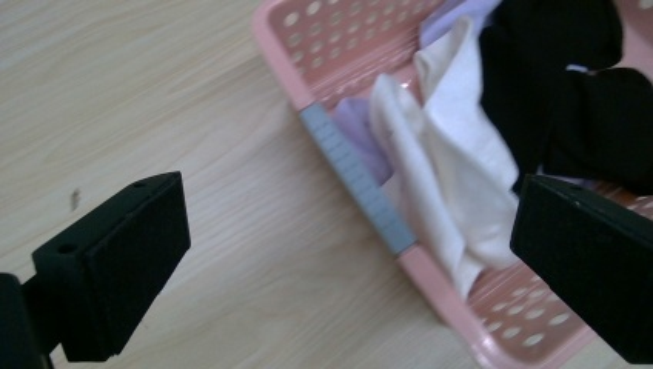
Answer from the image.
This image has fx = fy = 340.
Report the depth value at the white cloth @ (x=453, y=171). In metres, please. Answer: The white cloth @ (x=453, y=171) sits about 0.20 metres away.
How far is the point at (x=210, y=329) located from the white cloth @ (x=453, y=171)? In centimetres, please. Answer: About 18 centimetres apart.
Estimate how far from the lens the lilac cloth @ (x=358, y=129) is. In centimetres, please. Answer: It's about 23 centimetres away.
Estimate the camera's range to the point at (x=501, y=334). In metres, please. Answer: I'd estimate 0.16 metres.
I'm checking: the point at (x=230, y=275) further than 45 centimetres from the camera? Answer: no
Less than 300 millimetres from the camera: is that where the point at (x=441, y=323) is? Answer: yes
